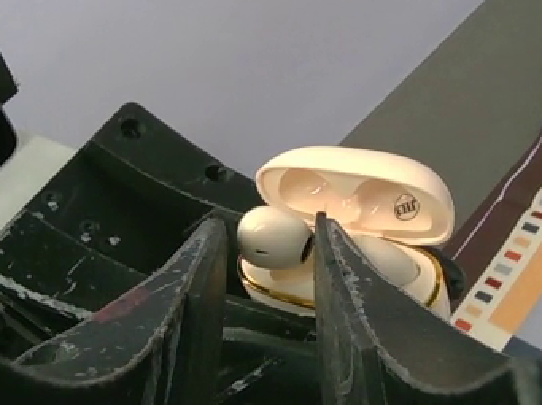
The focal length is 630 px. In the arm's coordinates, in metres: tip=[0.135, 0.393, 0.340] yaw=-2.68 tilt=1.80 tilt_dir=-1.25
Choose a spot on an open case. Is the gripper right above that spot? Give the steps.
Open case: at (371, 212)
Where the gripper would land: (290, 255)
Offset right in the picture ≈ 0.022 m
Offset up in the picture ≈ 0.008 m
Picture right, in the arm's axes = (cos(yaw), sin(yaw)) = (cos(-2.68), sin(-2.68)) = (-0.895, -0.445)
Picture up, in the arm's axes = (-sin(yaw), cos(yaw)) = (0.445, -0.895)
Move = offset right × picture right + offset up × picture up = 0.022 × (-0.895, -0.445) + 0.008 × (0.445, -0.895) = (-0.016, -0.017) m
Target = tip + move = (0.135, 0.393) + (-0.016, -0.017) = (0.119, 0.376) m
Length of the move = √((-0.016)² + (-0.017)²) = 0.023 m
Lined up (within 0.02 m)? 0.023 ≥ 0.02, so no
